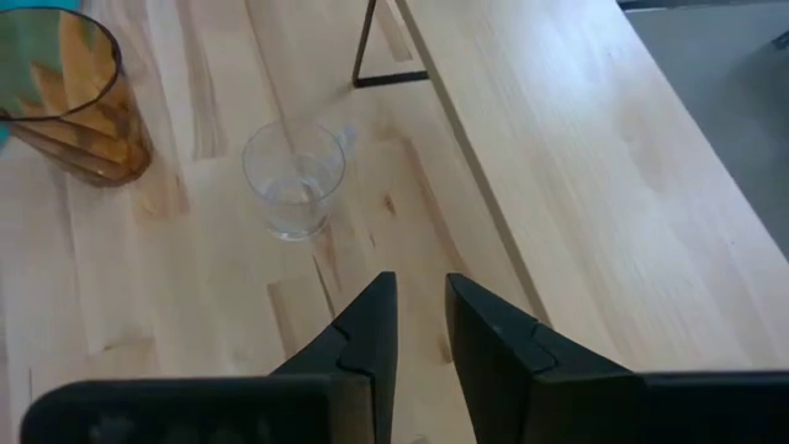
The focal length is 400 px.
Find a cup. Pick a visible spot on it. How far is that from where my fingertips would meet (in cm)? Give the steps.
Where the fingertips would meet: pixel (432, 292), depth ≈ 10.9 cm
Cup: pixel (294, 152), depth ≈ 38.6 cm
Forward = object depth - fingertip depth = 38.6 - 10.9 = 27.7 cm
Right of the fingertips ≈ -10.6 cm
Down from the fingertips ≈ -8.8 cm
Total distance = √(forward² + right² + down²) = √(27.7² + (-10.6)² + (-8.8)²) = 30.9 cm
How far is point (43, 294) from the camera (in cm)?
29.6
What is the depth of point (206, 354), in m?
0.305
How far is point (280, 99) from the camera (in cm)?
40.5
